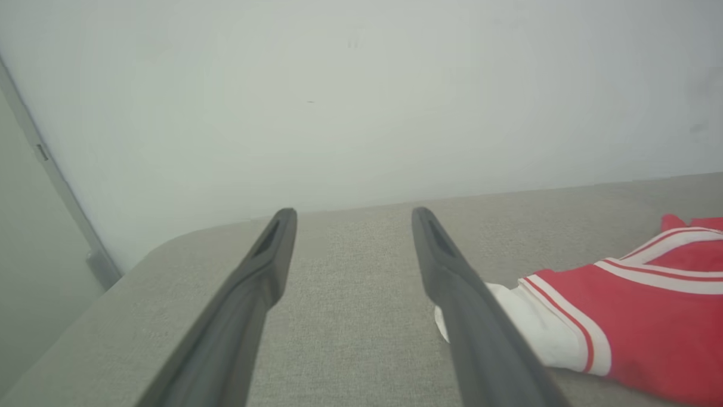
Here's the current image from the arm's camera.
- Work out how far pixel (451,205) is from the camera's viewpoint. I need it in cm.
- 45.3 cm
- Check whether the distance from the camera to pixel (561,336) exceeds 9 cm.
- Yes
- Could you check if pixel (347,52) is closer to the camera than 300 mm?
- No
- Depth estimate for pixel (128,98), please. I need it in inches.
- 22.9 in
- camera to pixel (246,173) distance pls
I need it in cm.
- 65.8 cm
